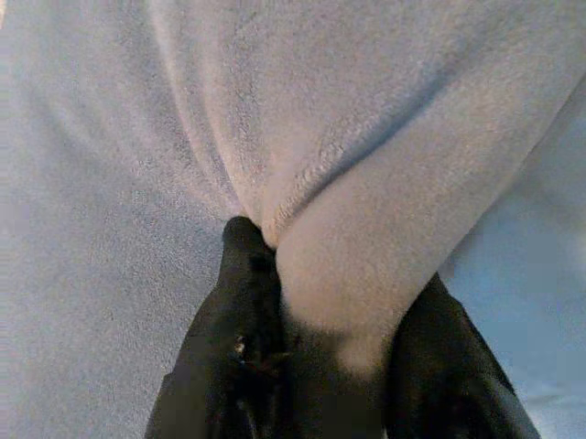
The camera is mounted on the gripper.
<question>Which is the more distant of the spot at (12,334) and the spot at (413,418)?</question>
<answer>The spot at (12,334)</answer>
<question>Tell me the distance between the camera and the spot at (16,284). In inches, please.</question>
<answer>~4.3 inches</answer>
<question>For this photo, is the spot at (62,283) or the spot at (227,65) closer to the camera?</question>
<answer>The spot at (227,65)</answer>
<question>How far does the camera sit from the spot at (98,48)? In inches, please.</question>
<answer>~4.0 inches</answer>
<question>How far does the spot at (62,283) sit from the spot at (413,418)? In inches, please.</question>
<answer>~3.9 inches</answer>
